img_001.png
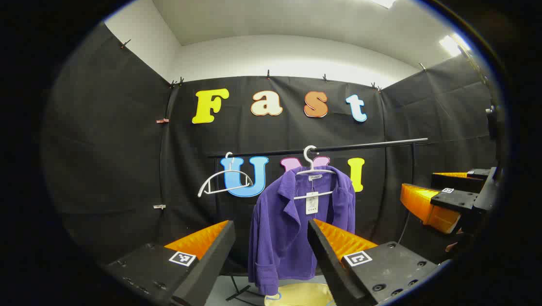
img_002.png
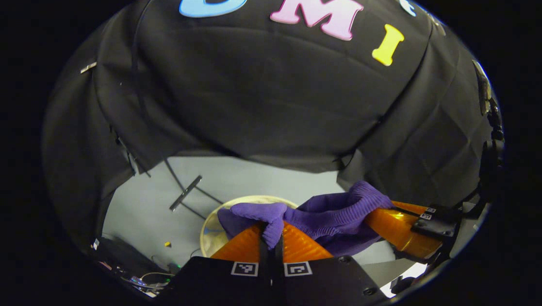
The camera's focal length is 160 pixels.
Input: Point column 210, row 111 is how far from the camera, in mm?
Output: about 699 mm
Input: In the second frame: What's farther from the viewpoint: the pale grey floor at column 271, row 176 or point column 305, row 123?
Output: the pale grey floor at column 271, row 176
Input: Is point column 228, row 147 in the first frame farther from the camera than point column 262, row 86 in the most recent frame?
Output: yes
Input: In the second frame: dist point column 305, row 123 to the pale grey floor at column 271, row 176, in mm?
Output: about 487 mm
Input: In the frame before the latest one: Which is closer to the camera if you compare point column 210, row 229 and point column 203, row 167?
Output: point column 210, row 229
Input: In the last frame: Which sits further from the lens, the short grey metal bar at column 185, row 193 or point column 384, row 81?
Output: the short grey metal bar at column 185, row 193
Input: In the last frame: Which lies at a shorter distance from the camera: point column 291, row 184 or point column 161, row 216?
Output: point column 161, row 216
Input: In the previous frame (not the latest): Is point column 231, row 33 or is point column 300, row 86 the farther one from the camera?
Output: point column 231, row 33
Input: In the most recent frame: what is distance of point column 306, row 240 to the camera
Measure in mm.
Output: about 105 mm
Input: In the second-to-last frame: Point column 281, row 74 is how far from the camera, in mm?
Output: about 1190 mm
